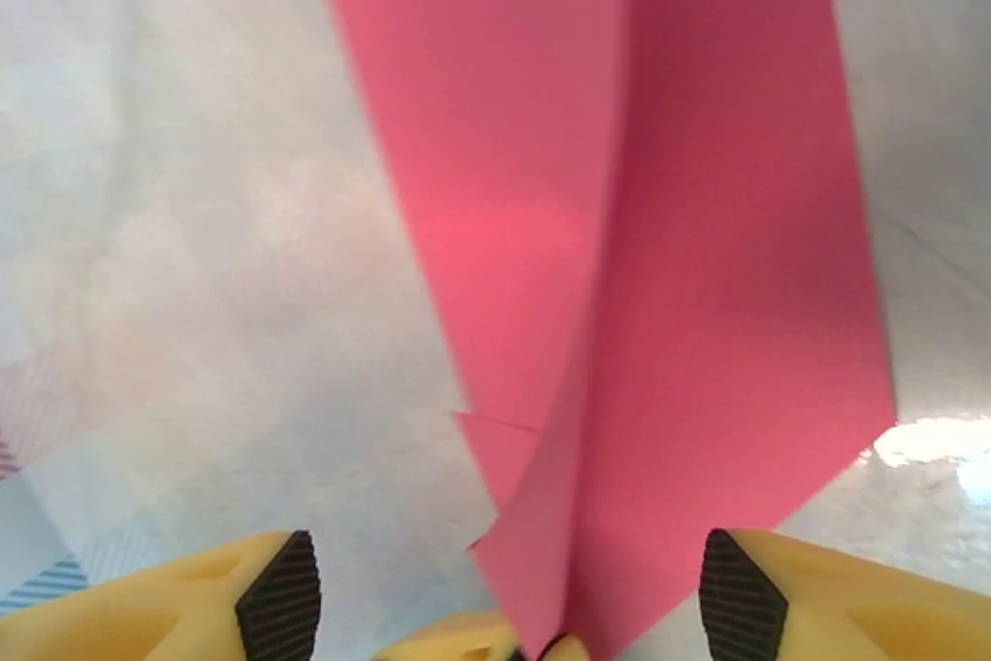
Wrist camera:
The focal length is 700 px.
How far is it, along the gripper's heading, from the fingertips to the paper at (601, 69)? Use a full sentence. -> Ignoring sideways offset, the paper at (601, 69) is ahead of the fingertips along the approach axis by 57 millimetres.
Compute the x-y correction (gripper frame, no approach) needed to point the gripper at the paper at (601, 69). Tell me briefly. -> Move the gripper 16 millimetres right and 55 millimetres up.
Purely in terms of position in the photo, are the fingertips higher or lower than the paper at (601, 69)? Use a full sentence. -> The fingertips are lower in the photo.
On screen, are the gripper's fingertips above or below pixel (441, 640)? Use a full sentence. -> In the picture, the gripper's fingertips are above pixel (441, 640).
